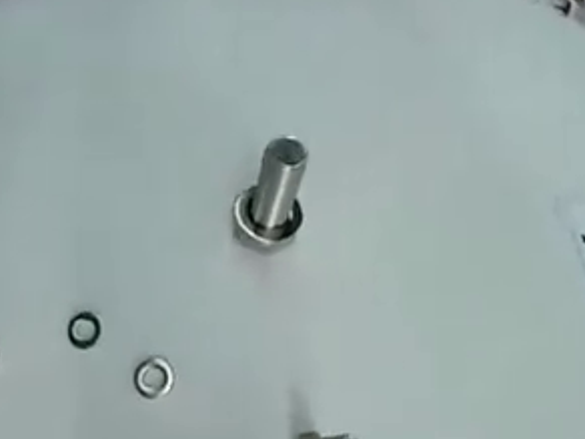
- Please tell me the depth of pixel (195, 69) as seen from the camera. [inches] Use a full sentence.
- From the viewpoint of this photo, pixel (195, 69) is 11.6 inches away.
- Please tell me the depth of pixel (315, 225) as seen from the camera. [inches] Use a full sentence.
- From the viewpoint of this photo, pixel (315, 225) is 9.5 inches away.
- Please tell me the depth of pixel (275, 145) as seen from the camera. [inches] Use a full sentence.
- From the viewpoint of this photo, pixel (275, 145) is 7.1 inches away.
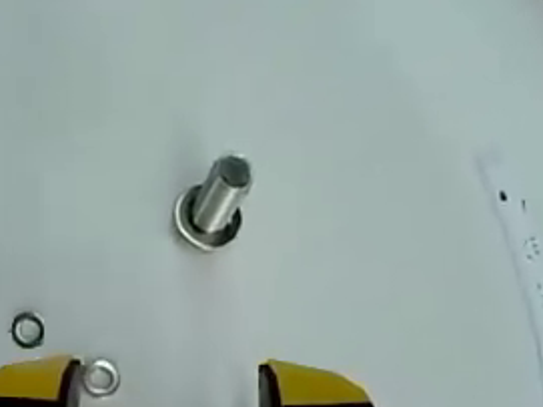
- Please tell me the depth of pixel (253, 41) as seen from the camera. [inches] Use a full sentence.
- From the viewpoint of this photo, pixel (253, 41) is 12.2 inches away.
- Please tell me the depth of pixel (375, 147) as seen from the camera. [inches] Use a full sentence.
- From the viewpoint of this photo, pixel (375, 147) is 12.0 inches away.
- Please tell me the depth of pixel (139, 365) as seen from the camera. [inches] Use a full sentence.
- From the viewpoint of this photo, pixel (139, 365) is 7.5 inches away.
